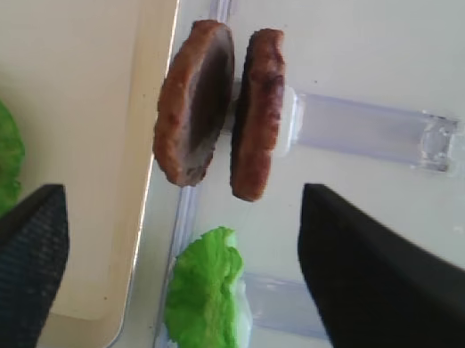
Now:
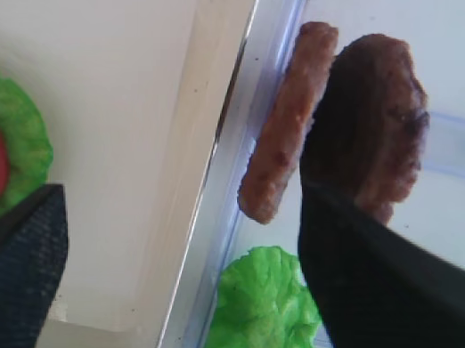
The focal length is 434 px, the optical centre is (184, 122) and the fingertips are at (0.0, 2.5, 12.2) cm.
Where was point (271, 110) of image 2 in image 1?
[164, 83]
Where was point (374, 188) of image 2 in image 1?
[249, 139]
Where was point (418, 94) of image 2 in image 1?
[276, 63]
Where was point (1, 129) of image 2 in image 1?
out of view
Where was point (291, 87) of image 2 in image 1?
[176, 64]
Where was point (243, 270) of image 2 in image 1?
[197, 253]
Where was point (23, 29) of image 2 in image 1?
[2, 55]
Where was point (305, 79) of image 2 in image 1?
[186, 57]
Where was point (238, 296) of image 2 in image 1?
[195, 279]
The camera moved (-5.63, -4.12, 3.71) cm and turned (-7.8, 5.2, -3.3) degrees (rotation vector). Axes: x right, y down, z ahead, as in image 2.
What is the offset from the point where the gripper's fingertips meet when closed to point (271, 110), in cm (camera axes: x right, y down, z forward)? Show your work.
Same point in image 1: (164, 83)
Lens distortion: small
Corrected for the turn = (164, 83) rotated by (7.8, -5.2, 3.3) degrees = (127, 19)
Shift in x = 127 − 271 = -144 px
Pixels from centre = 127 − 184 = -57 px
Depth = (focal length × move right − pixels from centre × move ahead) / shift = (434 × (-5.63) − (-57) × 3.71) / (-144) = (-2443.42 − (-211.47)) / (-144) = -2231.95 / (-144) = 15.5 cm
Right of the camera = (x − centre x) × depth / focal length = (271 − 184) × 15.5 / 434 = 3.1 cm
Down from the camera = (y − centre y) × depth / focal length = (110 − 122) × 15.5 / 434 = -0.4 cm
Offset = (right, down, depth) − fingertips = (3.1, -0.4, 15.5) − (0.0, 2.5, 12.2) = (3.1, -2.9, 3.3) cm
Would closing now pinch that exact spot? no
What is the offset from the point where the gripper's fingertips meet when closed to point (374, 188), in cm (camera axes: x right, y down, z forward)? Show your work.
Same point in image 1: (249, 139)
Lens distortion: small
Corrected for the turn = (249, 139) rotated by (7.8, -5.2, 3.3) degrees = (210, 82)
Shift in x = 210 − 374 = -164 px
Pixels from centre = 210 − 184 = 26 px
Depth = (focal length × move right − pixels from centre × move ahead) / shift = (434 × (-5.63) − 26 × 3.71) / (-164) = (-2443.42 − 96.46) / (-164) = -2539.88 / (-164) = 15.5 cm
Right of the camera = (x − centre x) × depth / focal length = (374 − 184) × 15.5 / 434 = 6.8 cm
Down from the camera = (y − centre y) × depth / focal length = (188 − 122) × 15.5 / 434 = 2.4 cm
Offset = (right, down, depth) − fingertips = (6.8, 2.4, 15.5) − (0.0, 2.5, 12.2) = (6.8, -0.1, 3.3) cm
Would closing now pinch that exact spot? no
